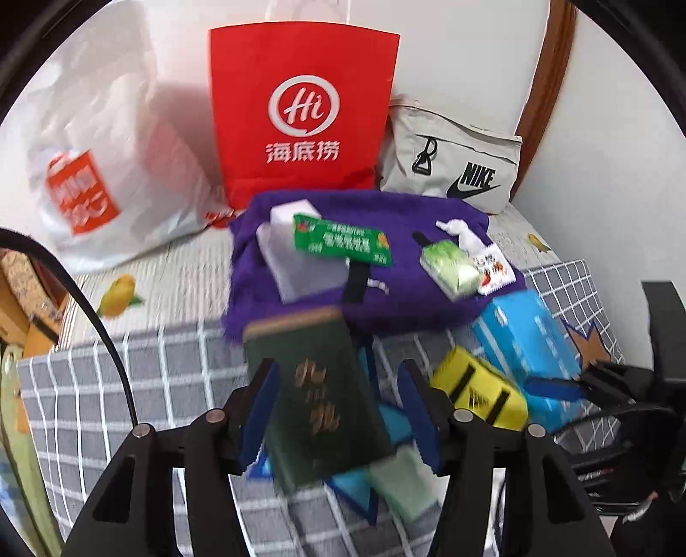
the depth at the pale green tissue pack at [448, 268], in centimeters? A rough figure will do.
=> 29 cm
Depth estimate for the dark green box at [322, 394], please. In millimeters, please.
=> 162 mm
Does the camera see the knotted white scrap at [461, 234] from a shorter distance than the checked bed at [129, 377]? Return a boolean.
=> false
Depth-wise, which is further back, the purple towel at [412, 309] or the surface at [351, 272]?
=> the surface at [351, 272]
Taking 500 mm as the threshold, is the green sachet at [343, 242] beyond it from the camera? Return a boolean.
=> false
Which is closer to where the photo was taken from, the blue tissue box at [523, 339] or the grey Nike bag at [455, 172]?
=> the blue tissue box
